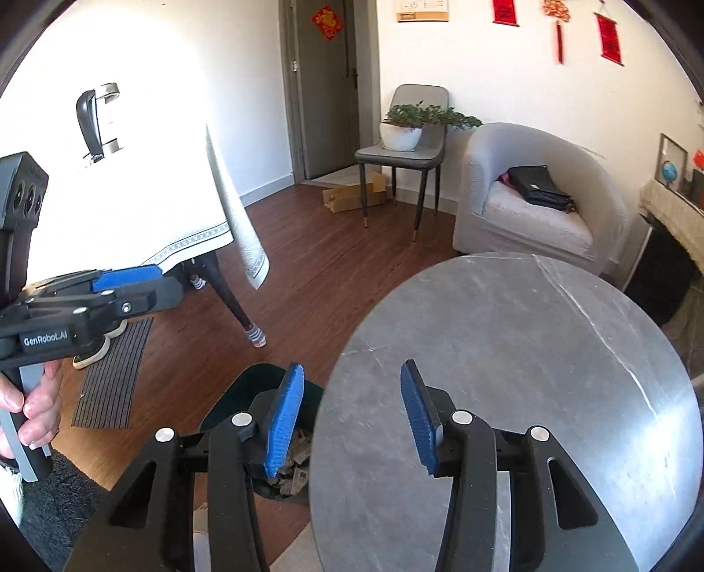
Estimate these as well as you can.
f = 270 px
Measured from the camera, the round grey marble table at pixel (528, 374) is 0.187 meters away.
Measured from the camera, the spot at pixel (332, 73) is 1.857 meters away.
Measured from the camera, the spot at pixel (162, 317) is 1.015 meters away.
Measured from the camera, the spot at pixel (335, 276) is 1.166 meters away.
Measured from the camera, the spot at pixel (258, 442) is 0.070 meters away.
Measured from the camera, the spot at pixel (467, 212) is 0.948 meters away.
